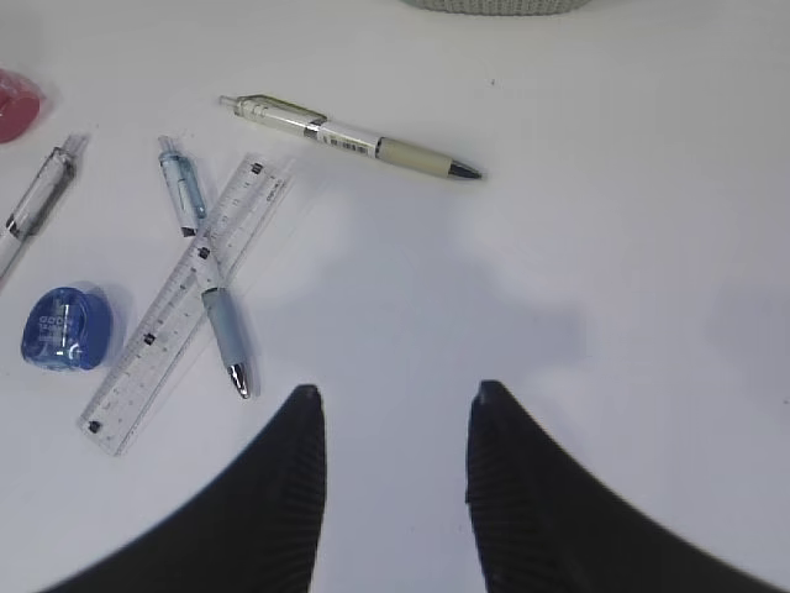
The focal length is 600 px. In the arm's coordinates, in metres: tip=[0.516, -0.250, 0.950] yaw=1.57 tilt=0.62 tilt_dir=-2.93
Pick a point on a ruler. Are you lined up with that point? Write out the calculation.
Ruler: at (251, 198)
Going straight down, the gripper lands at: (438, 387)
Gap right in the image ≈ -0.097 m
Gap up in the image ≈ 0.099 m
Image right, in the arm's axes = (cos(yaw), sin(yaw)) = (cos(1.57), sin(1.57)) = (0.001, 1.000)
Image up, in the arm's axes = (-sin(yaw), cos(yaw)) = (-1.000, 0.001)
Move = gap right · image right + gap up · image up = -0.097 · (0.001, 1.000) + 0.099 · (-1.000, 0.001) = (-0.099, -0.097) m
New position = tip + move = (0.516, -0.250) + (-0.099, -0.097) = (0.417, -0.347) m
Length of the move = √((-0.099)² + (-0.097)²) = 0.139 m
Lined up (within 0.02 m)? 0.139 ≥ 0.02, so no
